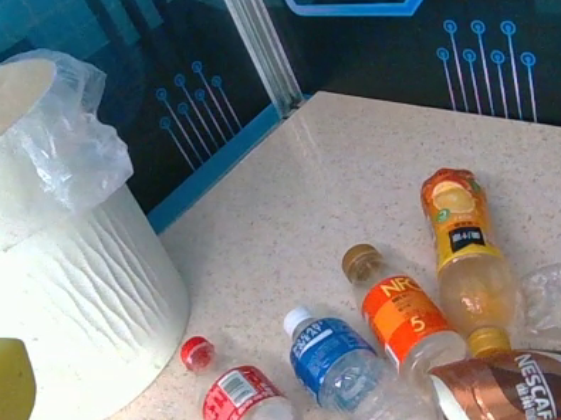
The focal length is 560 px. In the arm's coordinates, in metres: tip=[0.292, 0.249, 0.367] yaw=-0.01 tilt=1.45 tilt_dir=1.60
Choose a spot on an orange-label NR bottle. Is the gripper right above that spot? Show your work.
Orange-label NR bottle: pixel (406, 321)
Where the gripper would land: below the picture
Gap right in the picture ≈ -0.012 m
Gap up in the picture ≈ 0.239 m
Picture right, in the arm's axes = (cos(yaw), sin(yaw)) = (cos(-0.01), sin(-0.01)) = (1.000, -0.010)
Picture up, in the arm's axes = (-sin(yaw), cos(yaw)) = (0.010, 1.000)
Move = gap right × picture right + gap up × picture up = -0.012 × (1.000, -0.010) + 0.239 × (0.010, 1.000) = (-0.010, 0.239) m
New position = tip + move = (0.292, 0.249) + (-0.010, 0.239) = (0.282, 0.488) m
Distance to move = √((-0.010)² + 0.239²) = 0.239 m
Lined up (within 0.02 m)? 0.239 ≥ 0.02, so no
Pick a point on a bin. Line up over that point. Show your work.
Bin: pixel (26, 281)
Where the gripper would land: below the picture
Gap right in the picture ≈ -0.291 m
Gap up in the picture ≈ 0.258 m
Picture right, in the arm's axes = (cos(yaw), sin(yaw)) = (cos(-0.01), sin(-0.01)) = (1.000, -0.010)
Picture up, in the arm's axes = (-sin(yaw), cos(yaw)) = (0.010, 1.000)
Move = gap right × picture right + gap up × picture up = -0.291 × (1.000, -0.010) + 0.258 × (0.010, 1.000) = (-0.288, 0.261) m
New position = tip + move = (0.292, 0.249) + (-0.288, 0.261) = (0.004, 0.510) m
Distance to move = √((-0.288)² + 0.261²) = 0.389 m
Lined up before the move (within 0.02 m)? 0.389 ≥ 0.02, so no
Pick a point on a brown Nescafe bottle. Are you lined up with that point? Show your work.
Brown Nescafe bottle: pixel (516, 395)
Where the gripper would land: below the picture
Gap right in the picture ≈ 0.048 m
Gap up in the picture ≈ 0.163 m
Picture right, in the arm's axes = (cos(yaw), sin(yaw)) = (cos(-0.01), sin(-0.01)) = (1.000, -0.010)
Picture up, in the arm's axes = (-sin(yaw), cos(yaw)) = (0.010, 1.000)
Move = gap right × picture right + gap up × picture up = 0.048 × (1.000, -0.010) + 0.163 × (0.010, 1.000) = (0.050, 0.163) m
New position = tip + move = (0.292, 0.249) + (0.050, 0.163) = (0.342, 0.412) m
Distance to move = √(0.050² + 0.163²) = 0.170 m
Lined up (within 0.02 m)? 0.170 ≥ 0.02, so no
